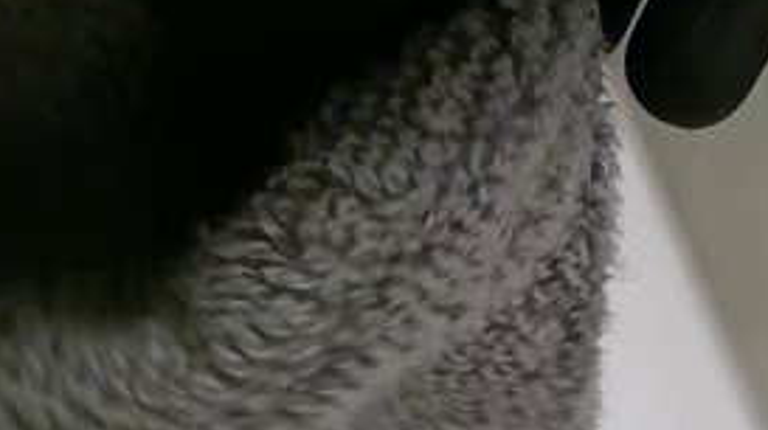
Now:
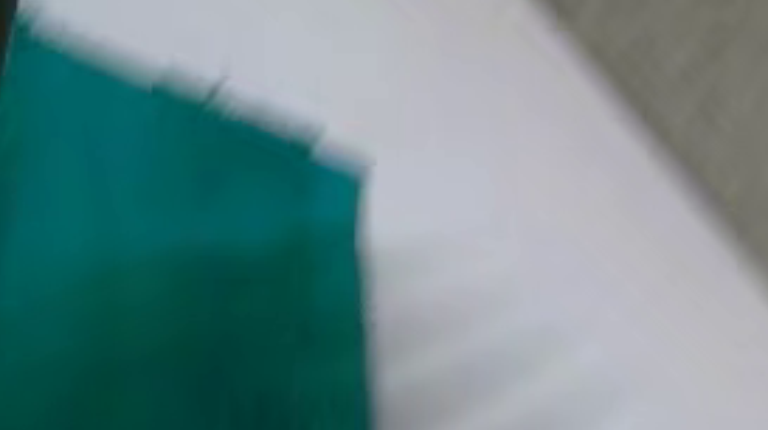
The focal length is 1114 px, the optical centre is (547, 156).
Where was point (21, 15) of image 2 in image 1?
out of view
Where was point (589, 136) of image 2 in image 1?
[624, 200]
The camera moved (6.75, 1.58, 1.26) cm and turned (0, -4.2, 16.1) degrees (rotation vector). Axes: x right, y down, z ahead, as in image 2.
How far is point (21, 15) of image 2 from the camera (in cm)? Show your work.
Same point in image 1: out of view, so can't triangulate
Depth by eye ~ 32.2 cm
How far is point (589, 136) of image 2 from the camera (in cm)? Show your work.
Same point in image 1: (624, 200)
Lens distortion: small
Without the rotation = (624, 200) rotated by (0, 4.2, -16.1) degrees = (715, 166)
Parallax in x = 715 - 589 = 126 px
Pixels from centre = 715 - 547 = 168 px
Depth = (focal length * move right - pixels from centre * move ahead) / parallax = (1114 * 6.75 - 168 * 1.26) / 126 = (7519.5 - 211.68) / 126 = 7307.82 / 126 = 58.0 cm
